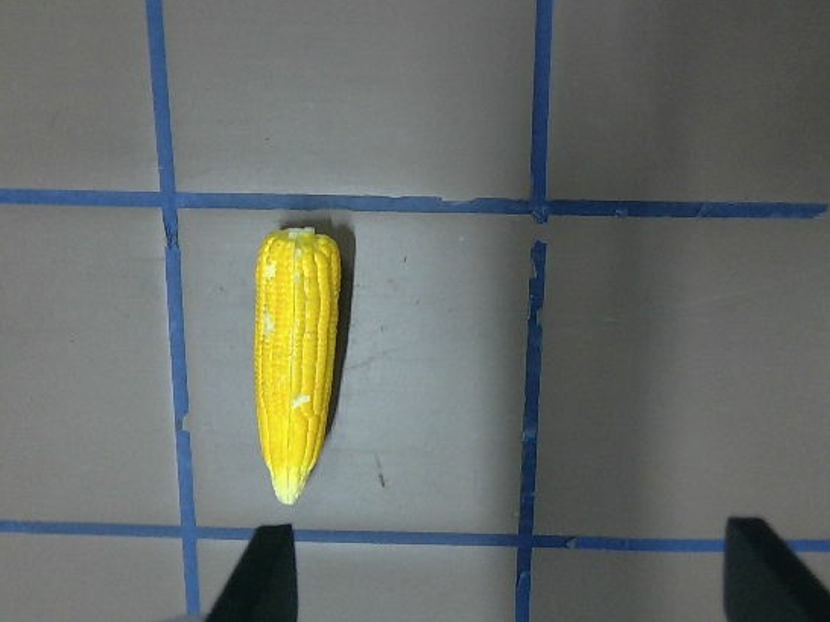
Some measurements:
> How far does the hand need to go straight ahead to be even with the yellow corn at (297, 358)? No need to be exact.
~267 mm
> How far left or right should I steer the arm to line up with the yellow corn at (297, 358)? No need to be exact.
left 107 mm
